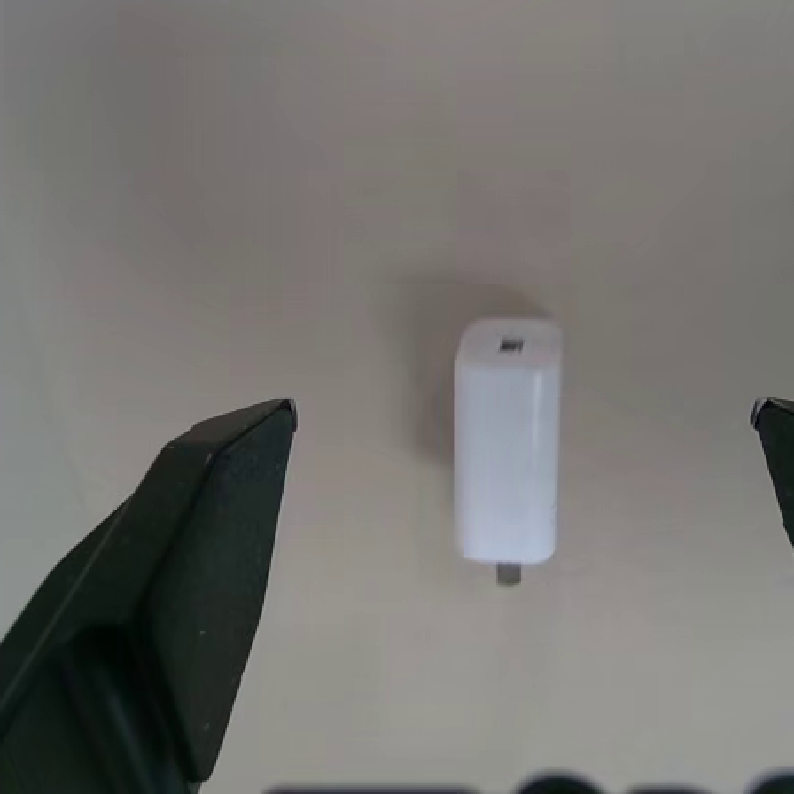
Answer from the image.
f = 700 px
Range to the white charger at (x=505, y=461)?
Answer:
156 mm
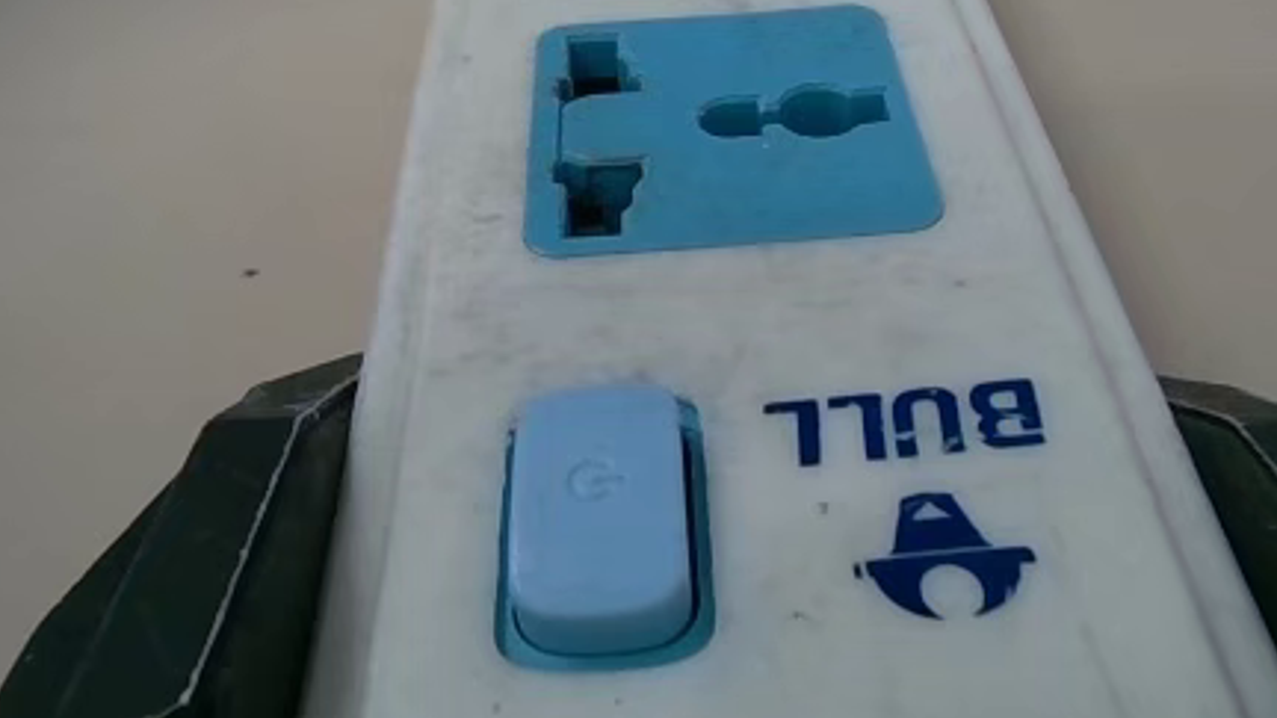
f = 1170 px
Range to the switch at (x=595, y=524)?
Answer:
67 mm
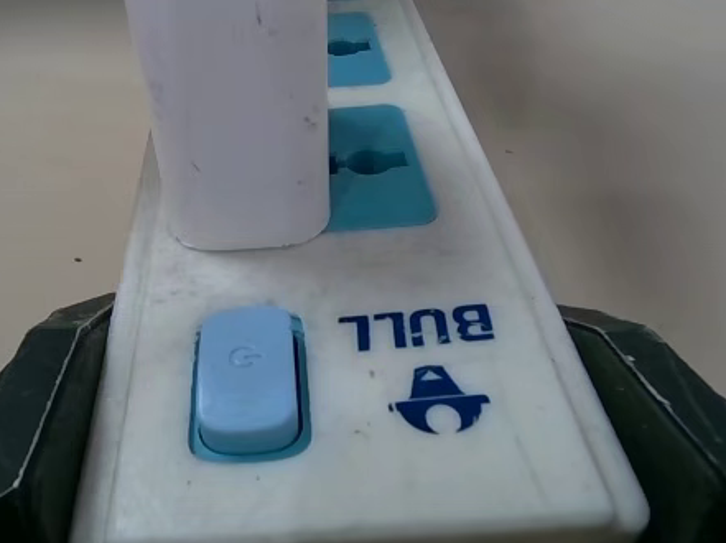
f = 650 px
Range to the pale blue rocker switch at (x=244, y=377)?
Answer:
67 mm
